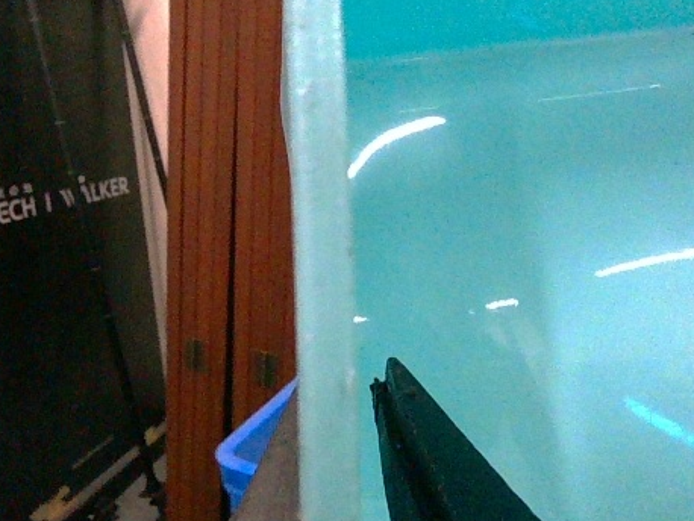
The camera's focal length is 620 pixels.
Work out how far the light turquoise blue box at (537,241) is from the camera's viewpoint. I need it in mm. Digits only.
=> 153
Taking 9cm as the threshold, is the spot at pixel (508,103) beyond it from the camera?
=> Yes.
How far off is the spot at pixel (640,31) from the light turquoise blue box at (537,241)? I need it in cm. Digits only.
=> 6.2
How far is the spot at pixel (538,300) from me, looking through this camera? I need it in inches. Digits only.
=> 6.1
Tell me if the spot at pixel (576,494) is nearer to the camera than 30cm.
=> Yes.
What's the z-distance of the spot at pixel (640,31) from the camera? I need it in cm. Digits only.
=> 16.0
